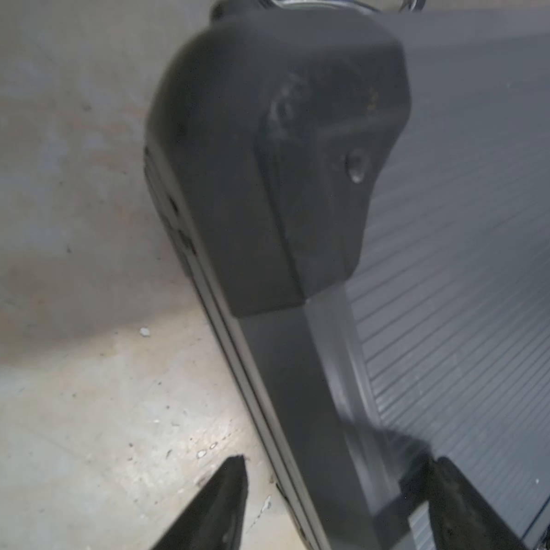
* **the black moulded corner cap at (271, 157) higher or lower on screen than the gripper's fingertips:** higher
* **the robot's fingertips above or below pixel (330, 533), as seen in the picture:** above
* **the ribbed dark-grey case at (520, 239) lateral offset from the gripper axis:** right 6.8 centimetres
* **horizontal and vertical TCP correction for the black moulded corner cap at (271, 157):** left 0.8 centimetres / up 8.2 centimetres
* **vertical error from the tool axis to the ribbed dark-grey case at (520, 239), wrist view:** up 5.3 centimetres
